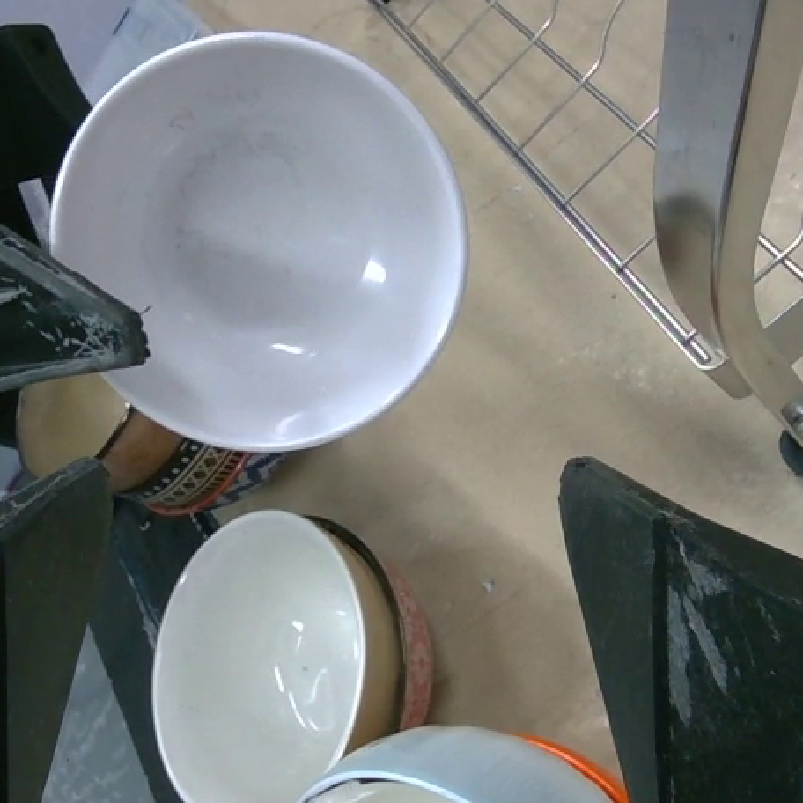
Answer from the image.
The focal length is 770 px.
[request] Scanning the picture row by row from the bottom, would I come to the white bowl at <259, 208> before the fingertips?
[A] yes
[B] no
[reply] [B]
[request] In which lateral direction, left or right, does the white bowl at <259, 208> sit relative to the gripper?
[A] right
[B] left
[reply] [B]
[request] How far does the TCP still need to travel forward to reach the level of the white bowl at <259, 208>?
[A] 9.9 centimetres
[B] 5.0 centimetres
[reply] [A]
